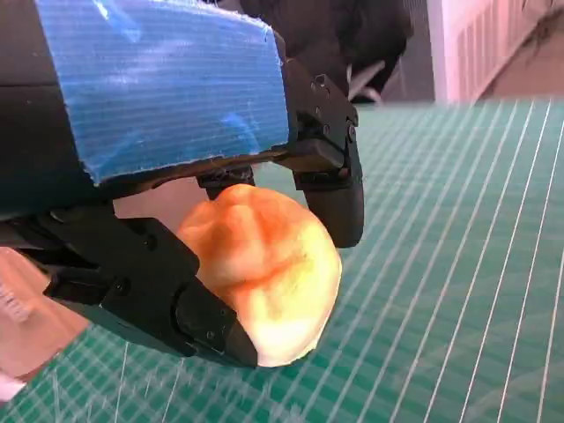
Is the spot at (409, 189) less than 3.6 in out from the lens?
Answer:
nope
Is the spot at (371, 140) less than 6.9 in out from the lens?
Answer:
nope
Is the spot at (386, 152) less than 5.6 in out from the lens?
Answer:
nope
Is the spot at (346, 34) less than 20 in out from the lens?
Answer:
nope
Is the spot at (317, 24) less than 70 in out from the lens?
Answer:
yep
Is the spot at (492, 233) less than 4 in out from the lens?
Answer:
nope
